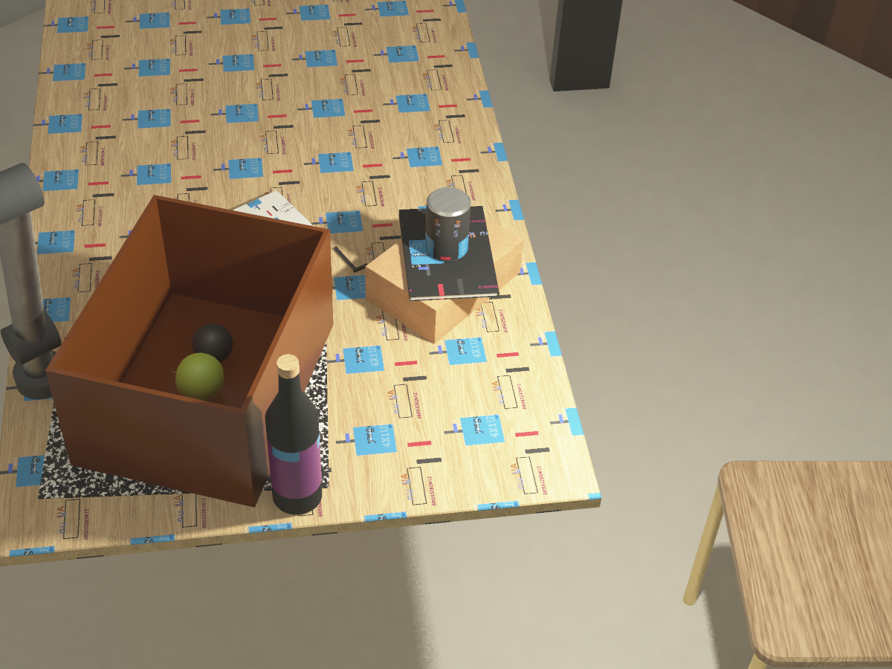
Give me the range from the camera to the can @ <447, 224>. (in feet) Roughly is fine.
7
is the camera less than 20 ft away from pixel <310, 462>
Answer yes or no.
yes
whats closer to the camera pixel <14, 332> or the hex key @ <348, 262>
pixel <14, 332>
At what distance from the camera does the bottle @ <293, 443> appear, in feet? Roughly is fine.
6
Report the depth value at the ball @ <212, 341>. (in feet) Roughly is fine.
7
